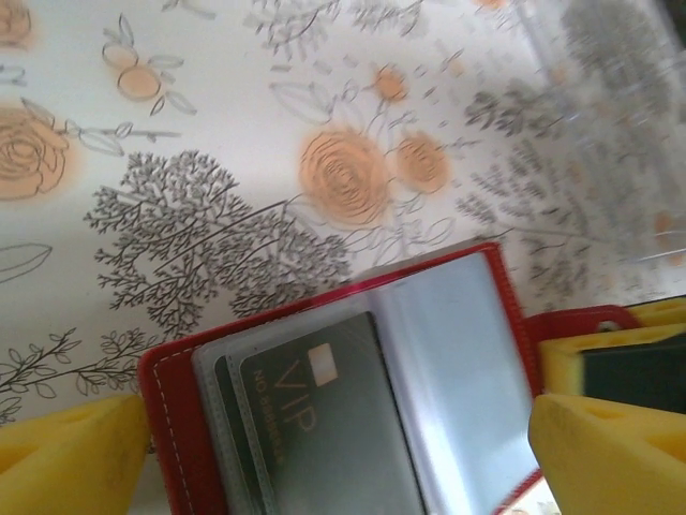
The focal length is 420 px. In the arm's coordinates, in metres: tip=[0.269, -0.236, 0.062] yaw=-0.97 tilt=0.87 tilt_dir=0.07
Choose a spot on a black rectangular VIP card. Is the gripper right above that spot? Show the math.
Black rectangular VIP card: pixel (317, 388)
Going straight down, the gripper lands at: (297, 403)
Error right in the image ≈ 0.008 m
Error up in the image ≈ 0.004 m
Image right, in the arm's axes = (cos(yaw), sin(yaw)) = (cos(-0.97), sin(-0.97)) = (0.565, -0.825)
Image up, in the arm's axes = (-sin(yaw), cos(yaw)) = (0.825, 0.565)
Move = error right · image right + error up · image up = 0.008 · (0.565, -0.825) + 0.004 · (0.825, 0.565) = (0.008, -0.004) m
New position = tip + move = (0.269, -0.236) + (0.008, -0.004) = (0.277, -0.240) m
Length of the move = √(0.008² + (-0.004)²) = 0.009 m
Lined up (within 0.02 m)? 0.009 < 0.02, so yes
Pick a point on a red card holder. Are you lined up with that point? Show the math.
Red card holder: pixel (165, 370)
Going straight down, the gripper lands at: (297, 403)
Error right in the image ≈ -0.036 m
Error up in the image ≈ 0.010 m
Image right, in the arm's axes = (cos(yaw), sin(yaw)) = (cos(-0.97), sin(-0.97)) = (0.565, -0.825)
Image up, in the arm's axes = (-sin(yaw), cos(yaw)) = (0.825, 0.565)
Move = error right · image right + error up · image up = -0.036 · (0.565, -0.825) + 0.010 · (0.825, 0.565) = (-0.012, 0.035) m
New position = tip + move = (0.269, -0.236) + (-0.012, 0.035) = (0.257, -0.201) m
Length of the move = √((-0.012)² + 0.035²) = 0.037 m
Lined up (within 0.02 m)? 0.037 ≥ 0.02, so no
